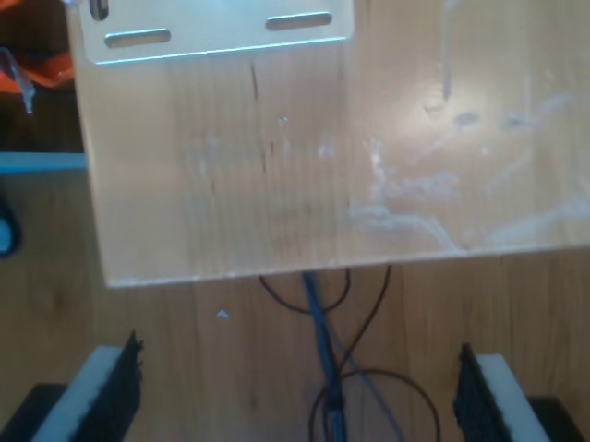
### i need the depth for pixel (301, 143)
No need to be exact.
0.28 m

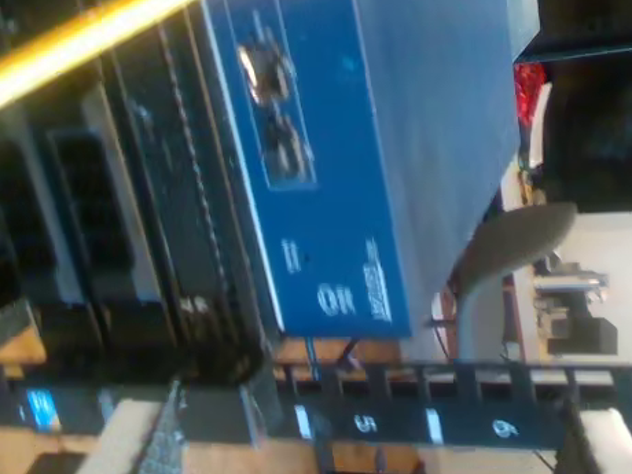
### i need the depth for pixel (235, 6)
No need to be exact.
0.23 m

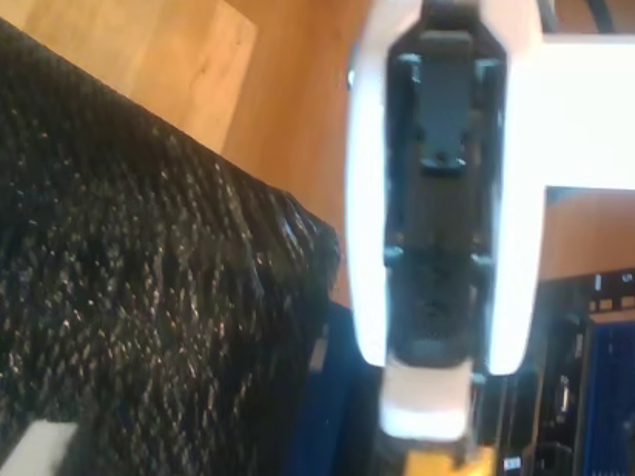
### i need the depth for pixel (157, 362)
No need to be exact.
0.58 m

